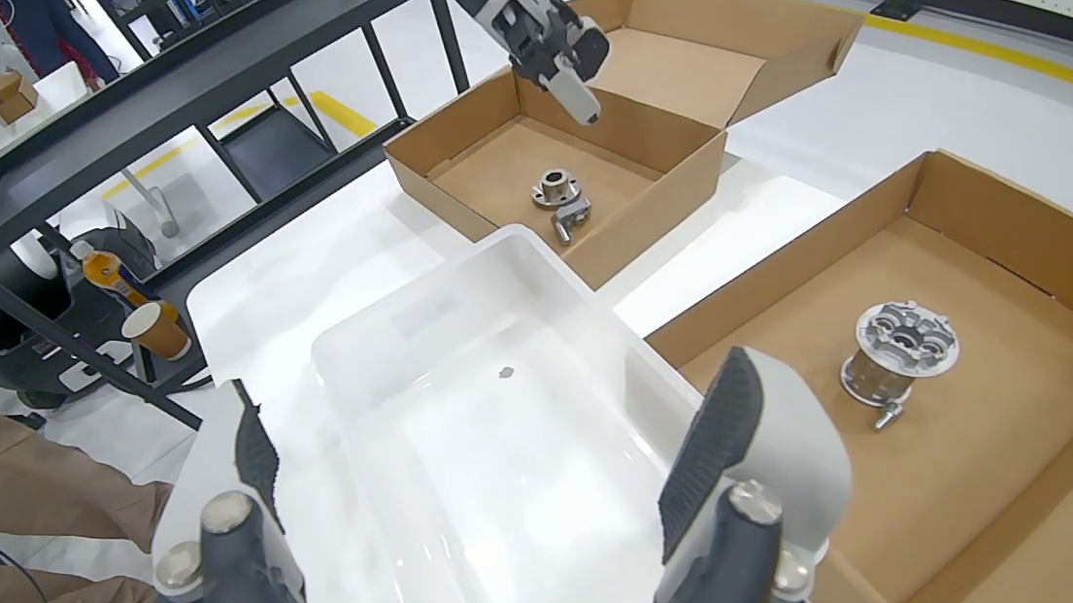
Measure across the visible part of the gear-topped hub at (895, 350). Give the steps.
True span ~ 7.6 cm
Edges: (849, 394), (936, 312)
Apparent span = sqrt((936 - 849)**2 + (394 - 312)**2) = 120 px
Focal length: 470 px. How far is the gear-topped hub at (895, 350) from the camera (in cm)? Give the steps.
Distance = focal length * true span / apparent span = 470 * 7.6 / 120 = 29.8 cm
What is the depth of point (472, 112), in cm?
60.7
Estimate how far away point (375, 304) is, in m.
0.369
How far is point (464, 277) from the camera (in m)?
0.389
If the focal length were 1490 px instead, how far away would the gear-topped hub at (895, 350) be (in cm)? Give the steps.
Distance = focal length * true span / apparent span = 1490 * 7.6 / 120 = 94.4 cm
